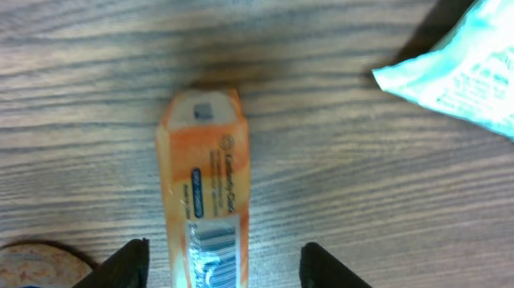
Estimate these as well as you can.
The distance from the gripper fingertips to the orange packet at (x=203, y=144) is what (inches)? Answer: 1.6 in.
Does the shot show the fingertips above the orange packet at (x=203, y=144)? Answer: No.
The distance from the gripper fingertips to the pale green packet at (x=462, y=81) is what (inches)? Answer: 3.9 in.
